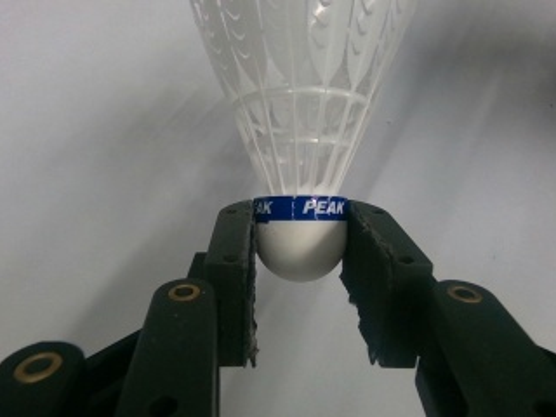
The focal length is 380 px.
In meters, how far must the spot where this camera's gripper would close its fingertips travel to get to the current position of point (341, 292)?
0.049

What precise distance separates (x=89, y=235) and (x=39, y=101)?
0.200 feet

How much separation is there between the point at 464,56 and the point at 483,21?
0.036 metres

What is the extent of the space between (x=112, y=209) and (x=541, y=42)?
26.8cm

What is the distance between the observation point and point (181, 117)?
0.161 metres

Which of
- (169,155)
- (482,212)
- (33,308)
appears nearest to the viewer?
(33,308)

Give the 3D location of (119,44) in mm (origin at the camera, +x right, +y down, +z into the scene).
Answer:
(-72, -74, 167)

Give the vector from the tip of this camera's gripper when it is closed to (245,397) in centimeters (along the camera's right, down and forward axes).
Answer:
(-1.8, 5.7, 1.5)

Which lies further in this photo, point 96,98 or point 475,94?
point 475,94

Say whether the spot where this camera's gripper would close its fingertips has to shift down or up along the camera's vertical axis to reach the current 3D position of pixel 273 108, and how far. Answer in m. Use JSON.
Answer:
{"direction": "up", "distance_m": 0.029}

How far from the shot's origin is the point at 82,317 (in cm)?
12.5

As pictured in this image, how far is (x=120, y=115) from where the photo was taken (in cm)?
15.5

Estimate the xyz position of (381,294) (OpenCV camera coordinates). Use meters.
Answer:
(0.020, 0.017, 0.075)

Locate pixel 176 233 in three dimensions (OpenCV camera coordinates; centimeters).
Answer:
(-3.9, 1.0, 14.3)

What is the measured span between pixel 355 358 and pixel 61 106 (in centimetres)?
15.3

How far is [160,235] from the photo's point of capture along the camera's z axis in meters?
0.141

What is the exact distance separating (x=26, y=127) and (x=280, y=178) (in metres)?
0.117

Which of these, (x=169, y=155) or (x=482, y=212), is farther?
(x=482, y=212)

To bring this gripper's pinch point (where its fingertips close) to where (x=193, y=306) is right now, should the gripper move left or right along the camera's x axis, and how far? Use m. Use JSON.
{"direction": "left", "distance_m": 0.021}

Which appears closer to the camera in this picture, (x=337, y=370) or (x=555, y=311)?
(x=337, y=370)

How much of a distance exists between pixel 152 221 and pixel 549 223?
7.42 inches

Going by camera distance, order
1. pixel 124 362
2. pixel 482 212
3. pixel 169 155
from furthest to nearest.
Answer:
pixel 482 212 > pixel 169 155 > pixel 124 362

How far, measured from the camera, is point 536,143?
0.677 feet

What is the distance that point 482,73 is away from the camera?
21.6 cm

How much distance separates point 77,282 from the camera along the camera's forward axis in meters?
0.128

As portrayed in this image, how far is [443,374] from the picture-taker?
2.44 inches

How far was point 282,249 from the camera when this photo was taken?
0.088 metres
